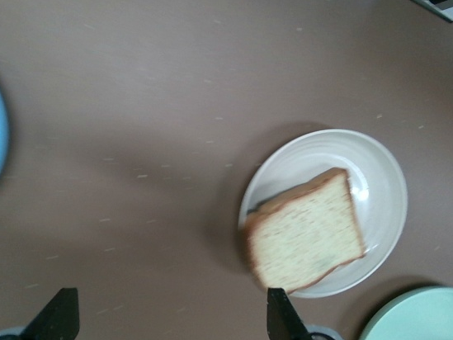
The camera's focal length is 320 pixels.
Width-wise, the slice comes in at 0.134m.
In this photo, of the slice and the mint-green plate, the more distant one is the mint-green plate.
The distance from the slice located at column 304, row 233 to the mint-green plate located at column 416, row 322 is 0.246m.
